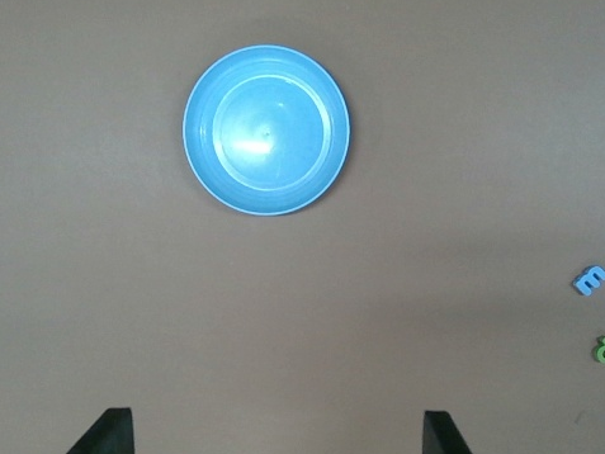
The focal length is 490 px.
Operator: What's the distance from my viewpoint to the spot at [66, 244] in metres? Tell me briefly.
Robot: Somewhere near 0.639 meters.
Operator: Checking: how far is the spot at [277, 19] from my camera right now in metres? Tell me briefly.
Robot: About 0.607 meters.
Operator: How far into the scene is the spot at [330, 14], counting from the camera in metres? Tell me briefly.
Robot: 0.604 meters, roughly.
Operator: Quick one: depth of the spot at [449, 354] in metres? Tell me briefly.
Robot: Approximately 0.627 meters.
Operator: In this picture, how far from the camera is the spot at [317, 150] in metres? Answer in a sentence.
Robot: That's 0.610 meters.
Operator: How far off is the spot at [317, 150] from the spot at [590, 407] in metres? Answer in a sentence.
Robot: My estimate is 0.489 meters.
